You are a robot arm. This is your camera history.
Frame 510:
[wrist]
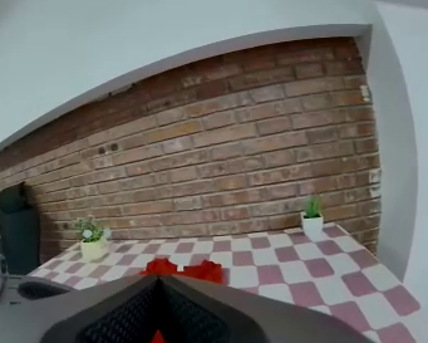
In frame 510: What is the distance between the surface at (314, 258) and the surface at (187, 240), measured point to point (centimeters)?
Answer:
46.2
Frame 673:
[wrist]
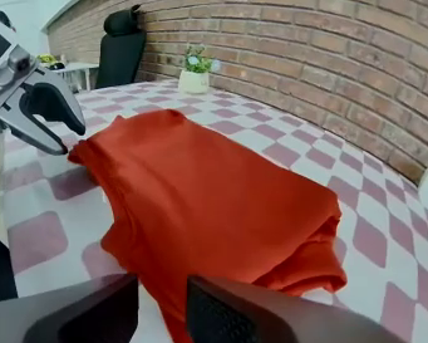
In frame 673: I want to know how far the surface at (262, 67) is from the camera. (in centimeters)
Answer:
68.6
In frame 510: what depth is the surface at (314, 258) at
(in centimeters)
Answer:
51.3
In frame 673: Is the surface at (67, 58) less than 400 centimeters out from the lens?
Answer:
yes
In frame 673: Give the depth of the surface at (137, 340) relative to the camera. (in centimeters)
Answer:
10.3
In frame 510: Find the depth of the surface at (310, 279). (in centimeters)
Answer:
43.0
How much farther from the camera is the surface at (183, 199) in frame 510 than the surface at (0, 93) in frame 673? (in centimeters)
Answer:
62.7
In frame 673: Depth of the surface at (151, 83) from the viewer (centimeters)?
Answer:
78.5
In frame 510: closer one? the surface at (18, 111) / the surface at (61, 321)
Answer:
surface at (61, 321)
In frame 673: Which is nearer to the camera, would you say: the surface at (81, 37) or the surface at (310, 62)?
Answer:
surface at (310, 62)
